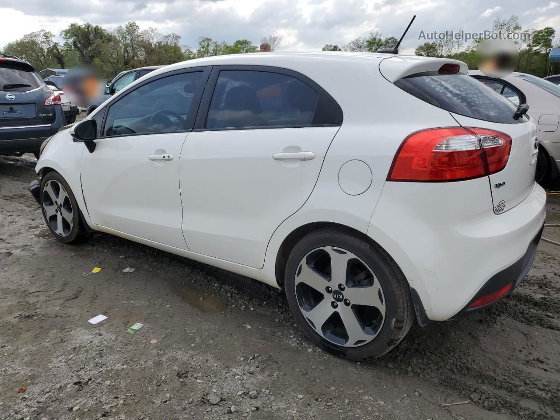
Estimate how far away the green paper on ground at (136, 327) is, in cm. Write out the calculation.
Edge pixels: (127, 332), (141, 323)
Actual size: about 10.7 cm
Size in pixels = sqrt((141 - 127)^2 + (332 - 323)^2) = 17 px
Focal length: about 440 px
Depth = focal length * actual size / size in pixels = 440 * 10.7 / 17 = 276.9 cm
